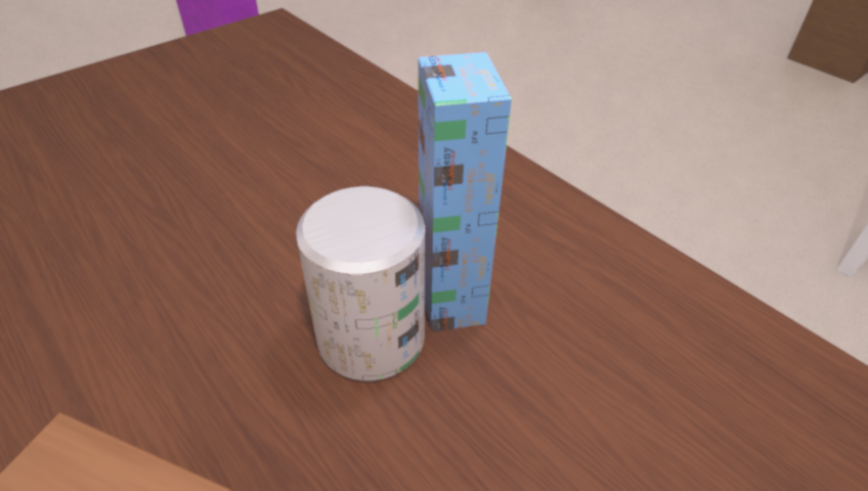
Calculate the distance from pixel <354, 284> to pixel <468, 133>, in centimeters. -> 10.2
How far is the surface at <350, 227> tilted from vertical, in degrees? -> 90
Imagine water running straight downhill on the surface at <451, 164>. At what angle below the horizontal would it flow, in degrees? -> 90
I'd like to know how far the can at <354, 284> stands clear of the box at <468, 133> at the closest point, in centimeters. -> 0.6
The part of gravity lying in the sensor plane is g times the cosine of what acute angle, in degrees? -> 44
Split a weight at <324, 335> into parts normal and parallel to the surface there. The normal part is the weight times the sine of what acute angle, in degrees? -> 0
